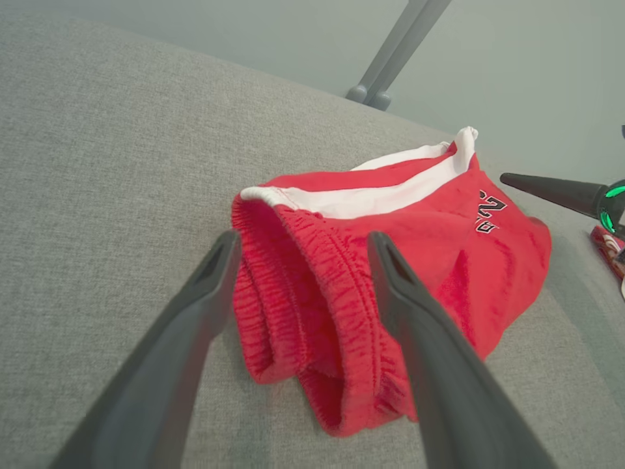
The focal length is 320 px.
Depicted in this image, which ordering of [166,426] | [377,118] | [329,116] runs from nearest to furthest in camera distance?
[166,426] < [329,116] < [377,118]

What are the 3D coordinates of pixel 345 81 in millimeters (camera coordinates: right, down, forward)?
(68, -313, 642)

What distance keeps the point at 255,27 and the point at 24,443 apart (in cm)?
60.5

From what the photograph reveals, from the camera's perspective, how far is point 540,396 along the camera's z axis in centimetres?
23.9

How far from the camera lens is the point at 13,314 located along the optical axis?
0.427 ft

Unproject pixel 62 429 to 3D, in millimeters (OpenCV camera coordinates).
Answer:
(-101, 79, 121)

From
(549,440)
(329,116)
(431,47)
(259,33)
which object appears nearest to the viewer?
(549,440)

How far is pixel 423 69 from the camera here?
64.5cm

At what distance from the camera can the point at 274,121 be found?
10.73 inches

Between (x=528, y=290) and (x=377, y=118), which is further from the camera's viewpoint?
(x=377, y=118)

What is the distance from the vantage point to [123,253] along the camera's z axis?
0.162 meters

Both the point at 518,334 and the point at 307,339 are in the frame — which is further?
the point at 518,334

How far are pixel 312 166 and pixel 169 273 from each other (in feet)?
0.464

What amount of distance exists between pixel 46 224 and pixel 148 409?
150 mm

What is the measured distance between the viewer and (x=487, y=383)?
62 millimetres

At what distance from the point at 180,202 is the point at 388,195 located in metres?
0.145

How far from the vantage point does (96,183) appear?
174mm

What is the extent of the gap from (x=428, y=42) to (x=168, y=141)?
586mm

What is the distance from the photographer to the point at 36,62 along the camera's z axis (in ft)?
0.662

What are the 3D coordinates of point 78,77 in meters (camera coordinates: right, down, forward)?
(-0.167, -0.113, 0.209)

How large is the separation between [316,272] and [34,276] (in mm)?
133

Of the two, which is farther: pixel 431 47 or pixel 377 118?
pixel 431 47

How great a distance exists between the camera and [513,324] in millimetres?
262
